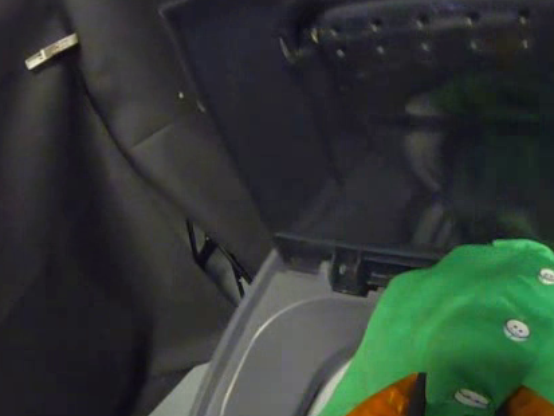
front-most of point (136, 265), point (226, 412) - point (226, 412)
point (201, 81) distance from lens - 0.256 m
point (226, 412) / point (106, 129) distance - 0.713 m
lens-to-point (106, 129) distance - 0.844 m
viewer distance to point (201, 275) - 1.151 m
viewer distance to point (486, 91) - 0.159 m
